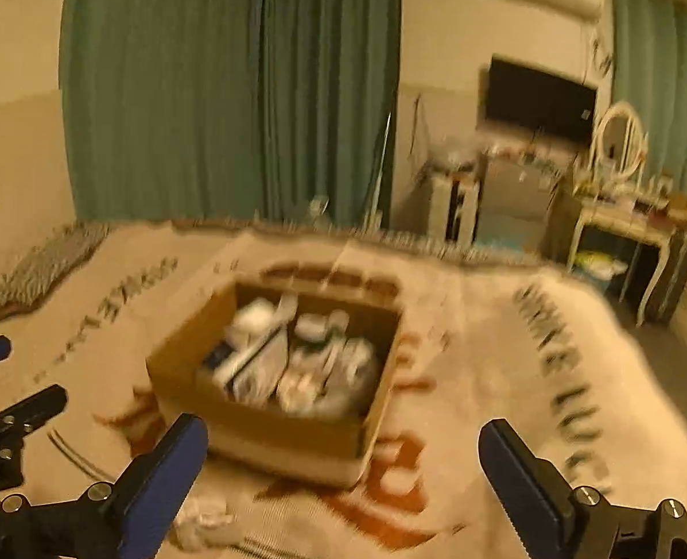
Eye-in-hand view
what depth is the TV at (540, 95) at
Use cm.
The TV at (540, 95) sits about 172 centimetres away.
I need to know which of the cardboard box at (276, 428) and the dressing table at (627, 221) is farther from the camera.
The dressing table.
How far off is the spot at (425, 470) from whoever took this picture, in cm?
Maybe 32 centimetres.
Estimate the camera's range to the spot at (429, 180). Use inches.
The spot at (429, 180) sits about 76 inches away.
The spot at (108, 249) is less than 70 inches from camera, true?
yes
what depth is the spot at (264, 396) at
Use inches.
The camera is 15 inches from the spot at (264, 396).
